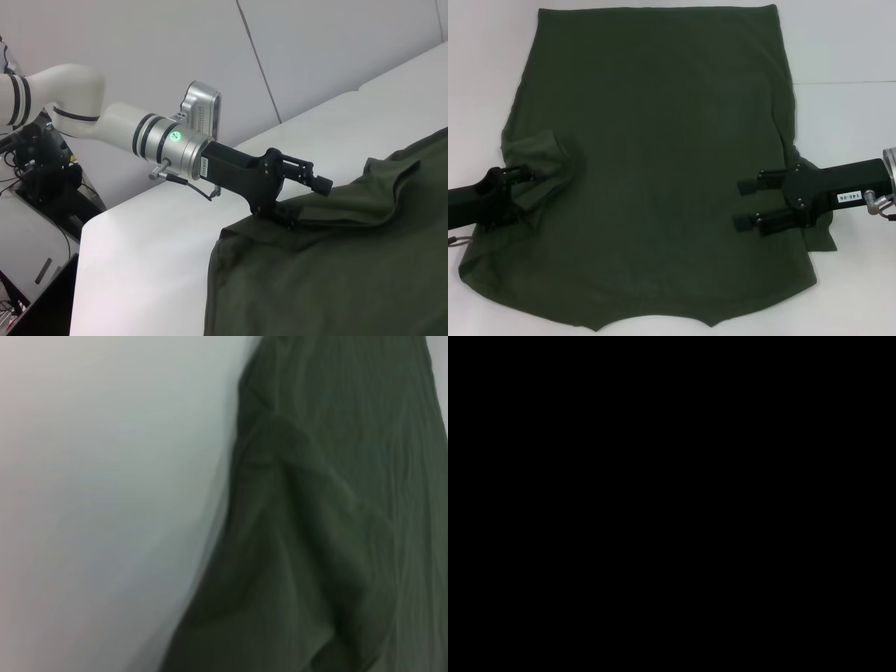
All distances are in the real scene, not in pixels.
The straight-line distance between pixel (263, 373) and pixel (107, 342) is 95 millimeters.
The offset in depth of pixel (133, 474) relative to pixel (20, 600) is 37 millimeters.
In this photo, of pixel (407, 506) and pixel (263, 373), the one closer to the camera is pixel (263, 373).
The camera sees pixel (413, 385) at a depth of 527 millimeters.
Pixel (51, 463) lies at roughly 134 millimeters from the camera.
